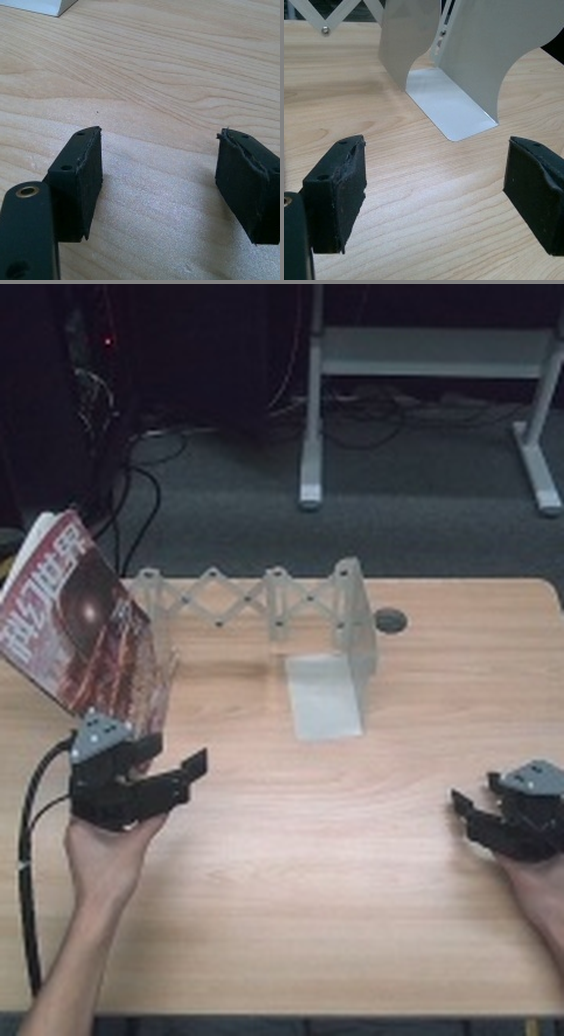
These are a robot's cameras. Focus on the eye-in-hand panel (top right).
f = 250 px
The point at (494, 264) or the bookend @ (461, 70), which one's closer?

The point at (494, 264)

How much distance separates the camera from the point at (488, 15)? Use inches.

~11.8 in

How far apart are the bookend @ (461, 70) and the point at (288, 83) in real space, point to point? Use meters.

~0.223 m

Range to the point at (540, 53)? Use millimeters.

~561 mm

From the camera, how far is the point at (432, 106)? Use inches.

~12.7 in

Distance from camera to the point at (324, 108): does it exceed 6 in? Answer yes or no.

Yes

